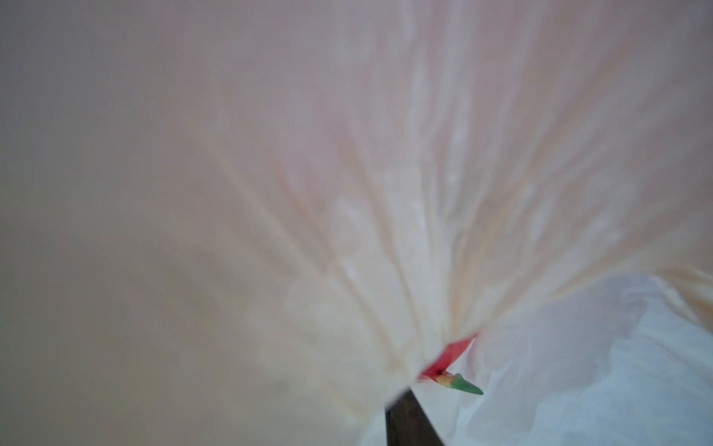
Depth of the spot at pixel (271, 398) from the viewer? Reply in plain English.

The spot at pixel (271, 398) sits about 15.9 cm away.

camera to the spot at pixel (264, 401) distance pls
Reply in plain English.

Close to 16.0 cm.

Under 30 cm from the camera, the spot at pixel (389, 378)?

yes

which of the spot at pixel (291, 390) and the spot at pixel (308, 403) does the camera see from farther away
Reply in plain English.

Farther: the spot at pixel (308, 403)

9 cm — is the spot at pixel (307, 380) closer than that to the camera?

no

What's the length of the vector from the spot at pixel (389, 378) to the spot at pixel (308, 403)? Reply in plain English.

Estimated: 5.0 cm.

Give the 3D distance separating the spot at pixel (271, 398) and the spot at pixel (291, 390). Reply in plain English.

I get 10.1 cm.

